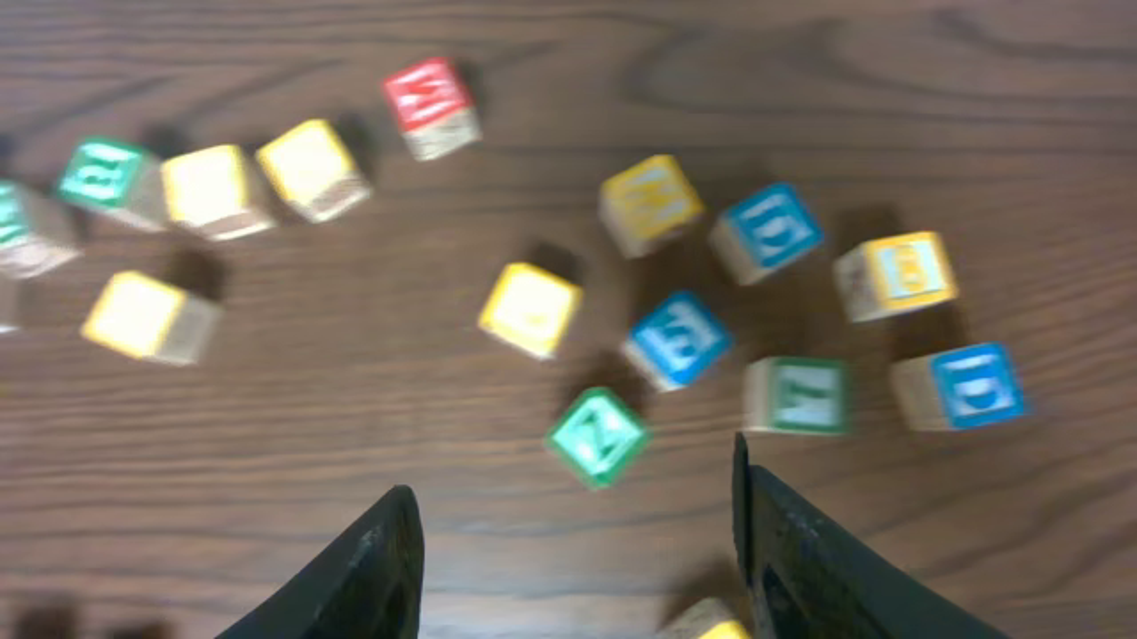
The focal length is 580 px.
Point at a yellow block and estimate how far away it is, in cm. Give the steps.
Location: (535, 300)
Edge pixels: (493, 290), (565, 325)
Span in pixels = sqrt((565 - 493)^2 + (325 - 290)^2) = 80 px
True span: about 3.3 cm
Distance = focal length * true span / span in pixels = 580 * 3.3 / 80 = 23.9 cm
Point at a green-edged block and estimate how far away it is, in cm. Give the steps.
Location: (597, 437)
Edge pixels: (570, 466), (627, 408)
Span in pixels = sqrt((627 - 570)^2 + (466 - 408)^2) = 81 px
True span: about 3.2 cm
Distance = focal length * true span / span in pixels = 580 * 3.2 / 81 = 22.9 cm
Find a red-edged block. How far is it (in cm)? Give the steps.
Location: (429, 96)
Edge pixels: (401, 122), (466, 94)
Span in pixels = sqrt((466 - 401)^2 + (122 - 94)^2) = 71 px
True span: about 3.2 cm
Distance = focal length * true span / span in pixels = 580 * 3.2 / 71 = 26.1 cm
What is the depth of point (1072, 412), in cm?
26.1
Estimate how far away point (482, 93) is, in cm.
29.2
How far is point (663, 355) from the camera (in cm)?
23.4
